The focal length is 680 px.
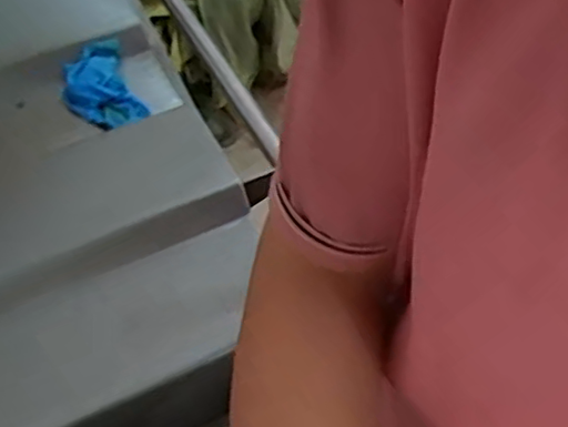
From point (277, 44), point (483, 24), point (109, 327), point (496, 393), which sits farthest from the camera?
point (277, 44)

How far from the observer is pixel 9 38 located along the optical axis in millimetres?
1024

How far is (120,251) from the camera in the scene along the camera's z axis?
60.6 cm

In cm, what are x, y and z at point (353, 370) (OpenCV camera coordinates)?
(3.8, 8.5, 36.9)

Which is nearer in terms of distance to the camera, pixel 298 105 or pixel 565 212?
pixel 565 212

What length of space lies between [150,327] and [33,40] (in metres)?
0.63

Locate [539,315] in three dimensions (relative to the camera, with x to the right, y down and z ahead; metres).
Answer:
(0.097, 0.039, 0.257)

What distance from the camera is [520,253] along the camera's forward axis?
251 millimetres

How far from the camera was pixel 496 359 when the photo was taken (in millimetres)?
283

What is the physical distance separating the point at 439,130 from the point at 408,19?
42mm

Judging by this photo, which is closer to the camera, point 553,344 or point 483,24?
point 483,24

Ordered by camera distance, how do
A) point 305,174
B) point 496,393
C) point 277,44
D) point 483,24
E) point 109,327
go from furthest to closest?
point 277,44 > point 109,327 > point 305,174 > point 496,393 > point 483,24

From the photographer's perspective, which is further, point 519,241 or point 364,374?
point 364,374

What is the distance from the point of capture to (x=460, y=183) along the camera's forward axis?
0.26 metres

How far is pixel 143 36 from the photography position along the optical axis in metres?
0.82

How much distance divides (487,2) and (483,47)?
1.4cm

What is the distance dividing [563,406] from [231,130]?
165.0 cm

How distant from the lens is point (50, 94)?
75.5 centimetres

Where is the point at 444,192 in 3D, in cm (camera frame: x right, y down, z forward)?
(6.3, -0.8, 26.8)

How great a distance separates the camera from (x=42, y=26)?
0.99 meters

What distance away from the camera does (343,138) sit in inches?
11.88

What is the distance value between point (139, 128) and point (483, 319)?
480 millimetres

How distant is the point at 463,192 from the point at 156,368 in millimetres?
364
